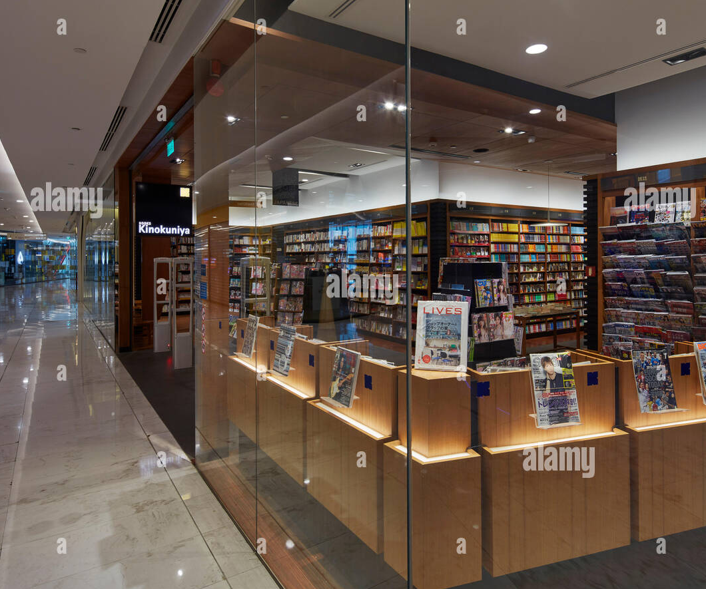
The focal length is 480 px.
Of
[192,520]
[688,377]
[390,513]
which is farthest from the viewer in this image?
[192,520]

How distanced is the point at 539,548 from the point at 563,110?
205cm

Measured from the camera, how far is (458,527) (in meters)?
2.07

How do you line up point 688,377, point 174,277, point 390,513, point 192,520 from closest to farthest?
point 390,513 < point 688,377 < point 192,520 < point 174,277

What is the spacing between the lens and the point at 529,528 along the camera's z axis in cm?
221

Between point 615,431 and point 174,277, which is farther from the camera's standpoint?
point 174,277

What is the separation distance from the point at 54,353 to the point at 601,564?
9749mm

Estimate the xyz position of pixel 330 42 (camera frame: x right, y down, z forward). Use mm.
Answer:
(-103, -1147, 2253)

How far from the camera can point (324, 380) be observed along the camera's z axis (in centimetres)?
234

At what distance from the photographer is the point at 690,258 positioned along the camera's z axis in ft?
6.97

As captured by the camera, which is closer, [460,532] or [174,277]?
[460,532]

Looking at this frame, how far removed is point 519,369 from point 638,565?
1.03 m

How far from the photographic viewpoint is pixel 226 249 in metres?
3.48

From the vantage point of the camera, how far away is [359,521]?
6.46 feet

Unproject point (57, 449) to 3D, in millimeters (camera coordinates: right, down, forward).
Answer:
(-2667, 1407, 4317)

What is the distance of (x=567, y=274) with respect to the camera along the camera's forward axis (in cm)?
265

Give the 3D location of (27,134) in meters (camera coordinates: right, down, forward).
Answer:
(-4.74, -2.32, 7.21)

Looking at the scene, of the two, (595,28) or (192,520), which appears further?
(192,520)

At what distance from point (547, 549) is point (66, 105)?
21.9 ft

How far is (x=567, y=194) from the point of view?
2.62 metres

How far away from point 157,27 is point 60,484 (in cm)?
383

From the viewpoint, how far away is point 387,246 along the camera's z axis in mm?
1801

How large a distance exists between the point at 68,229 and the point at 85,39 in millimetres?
26840
